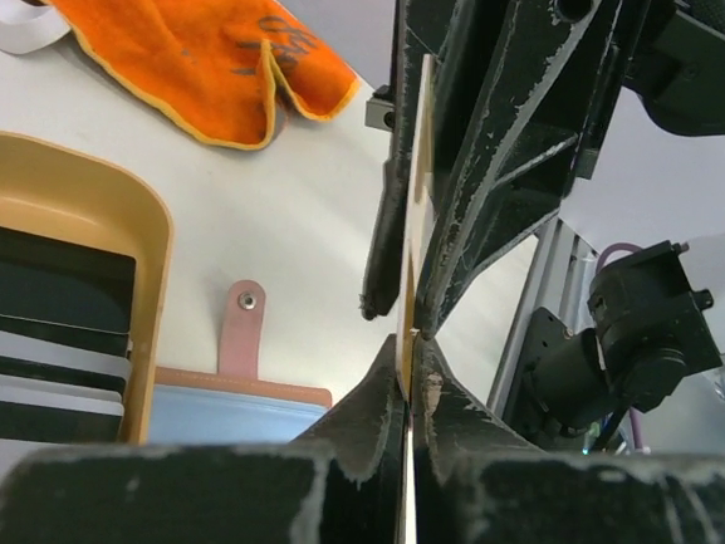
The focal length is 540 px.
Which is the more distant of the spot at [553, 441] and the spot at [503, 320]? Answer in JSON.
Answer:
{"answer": "spot at [503, 320]"}
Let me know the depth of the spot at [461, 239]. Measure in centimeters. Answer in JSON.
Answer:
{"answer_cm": 11.7}
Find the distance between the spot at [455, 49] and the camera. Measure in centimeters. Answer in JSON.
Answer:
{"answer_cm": 12.4}
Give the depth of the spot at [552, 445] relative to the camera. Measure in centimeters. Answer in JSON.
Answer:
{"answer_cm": 38.4}
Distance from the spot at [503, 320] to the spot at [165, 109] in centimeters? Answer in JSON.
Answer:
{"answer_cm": 30.9}
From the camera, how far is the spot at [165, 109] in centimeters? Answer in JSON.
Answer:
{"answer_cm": 37.9}
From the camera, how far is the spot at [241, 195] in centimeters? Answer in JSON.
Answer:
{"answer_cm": 38.3}
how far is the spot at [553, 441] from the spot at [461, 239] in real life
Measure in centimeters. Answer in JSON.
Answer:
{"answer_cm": 32.5}
